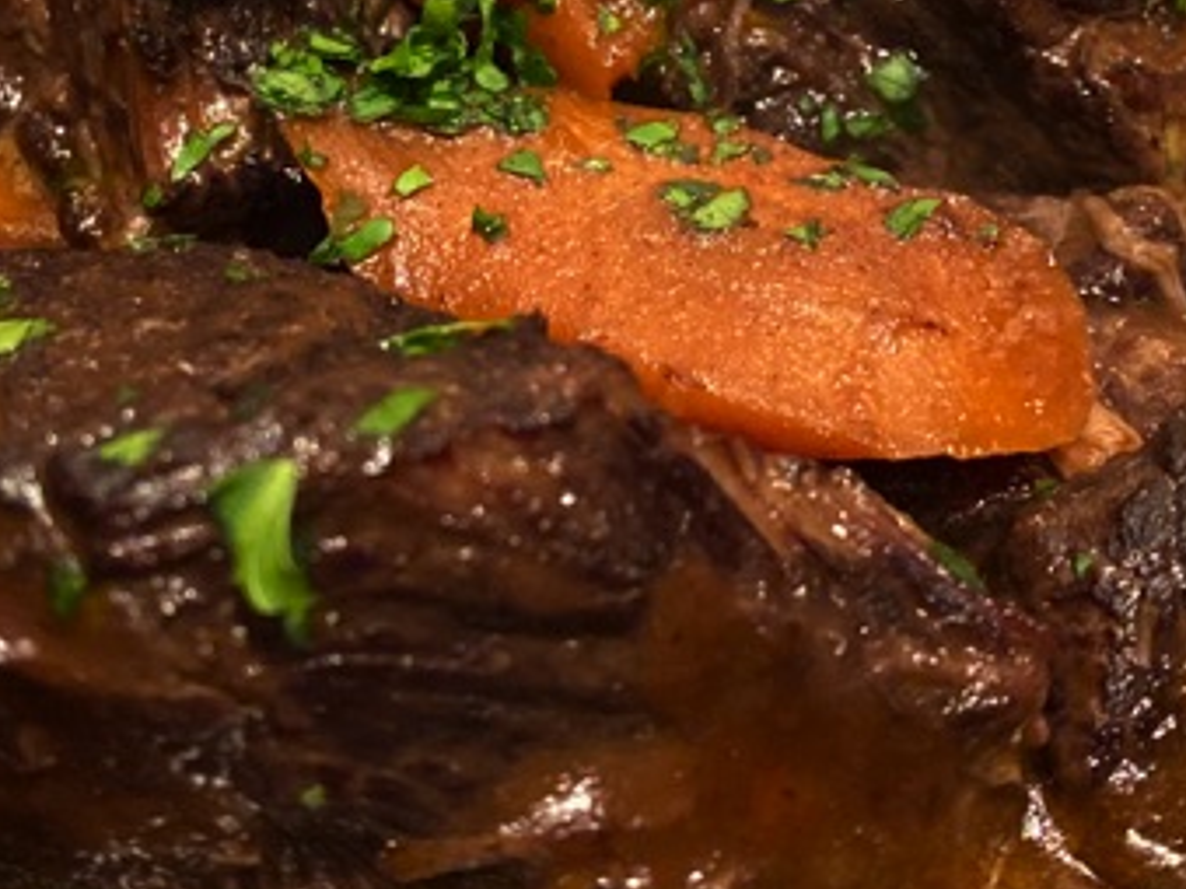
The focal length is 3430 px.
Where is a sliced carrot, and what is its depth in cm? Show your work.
Pixel: (729, 278)
Edges: (302, 159), (1086, 376)
Apparent size = sqrt((1086 - 302)^2 + (376 - 159)^2) = 813 px
True size: about 5.9 cm
Distance from the camera = focal length * true size / apparent size = 3430 * 5.9 / 813 = 24.9 cm
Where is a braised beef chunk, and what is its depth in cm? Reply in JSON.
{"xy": [274, 621], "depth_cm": 21.6}
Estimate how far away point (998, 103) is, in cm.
28.5
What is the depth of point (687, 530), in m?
0.220
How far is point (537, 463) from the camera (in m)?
0.216
